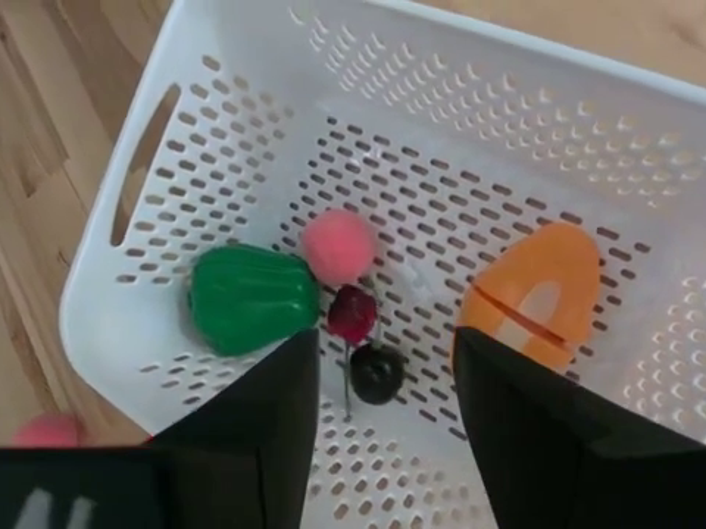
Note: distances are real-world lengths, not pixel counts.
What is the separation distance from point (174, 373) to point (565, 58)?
0.166 meters

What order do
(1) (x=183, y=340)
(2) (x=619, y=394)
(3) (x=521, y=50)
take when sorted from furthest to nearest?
1. (1) (x=183, y=340)
2. (2) (x=619, y=394)
3. (3) (x=521, y=50)

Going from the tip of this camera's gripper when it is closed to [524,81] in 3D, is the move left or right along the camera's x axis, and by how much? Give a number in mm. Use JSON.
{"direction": "right", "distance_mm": 38}

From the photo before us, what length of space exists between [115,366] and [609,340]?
0.604ft

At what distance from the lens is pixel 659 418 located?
0.177 meters

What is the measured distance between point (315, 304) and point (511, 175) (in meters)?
0.097

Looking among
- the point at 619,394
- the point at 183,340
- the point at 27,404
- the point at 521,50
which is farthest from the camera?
the point at 27,404

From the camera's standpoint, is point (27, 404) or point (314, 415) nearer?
point (314, 415)

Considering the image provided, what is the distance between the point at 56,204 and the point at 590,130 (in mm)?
293

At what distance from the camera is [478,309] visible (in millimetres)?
168

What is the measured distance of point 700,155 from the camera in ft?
0.397

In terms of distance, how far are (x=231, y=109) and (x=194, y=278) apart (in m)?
0.071

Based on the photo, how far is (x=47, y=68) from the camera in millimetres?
294

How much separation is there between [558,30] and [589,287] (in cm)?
10.8

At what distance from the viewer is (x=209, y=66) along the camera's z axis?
176mm

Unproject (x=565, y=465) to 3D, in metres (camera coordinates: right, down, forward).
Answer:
(0.027, 0.026, 0.061)

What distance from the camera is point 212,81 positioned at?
0.580ft

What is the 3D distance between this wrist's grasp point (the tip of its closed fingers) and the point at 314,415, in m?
0.026

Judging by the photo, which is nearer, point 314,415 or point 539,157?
point 314,415

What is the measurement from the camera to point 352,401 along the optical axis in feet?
0.715

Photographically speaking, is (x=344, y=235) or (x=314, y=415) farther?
(x=344, y=235)

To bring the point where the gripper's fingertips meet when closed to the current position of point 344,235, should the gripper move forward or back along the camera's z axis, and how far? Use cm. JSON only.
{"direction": "forward", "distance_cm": 8.9}

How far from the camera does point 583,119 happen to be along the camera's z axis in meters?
0.136

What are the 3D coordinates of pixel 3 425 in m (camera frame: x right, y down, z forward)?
(-0.224, 0.103, 0.300)

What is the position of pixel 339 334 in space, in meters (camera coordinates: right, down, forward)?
(-0.006, 0.031, 0.209)

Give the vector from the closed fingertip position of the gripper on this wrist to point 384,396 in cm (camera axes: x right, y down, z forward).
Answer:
(0.4, 3.7, 9.3)

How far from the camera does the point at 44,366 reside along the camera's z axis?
0.289 m
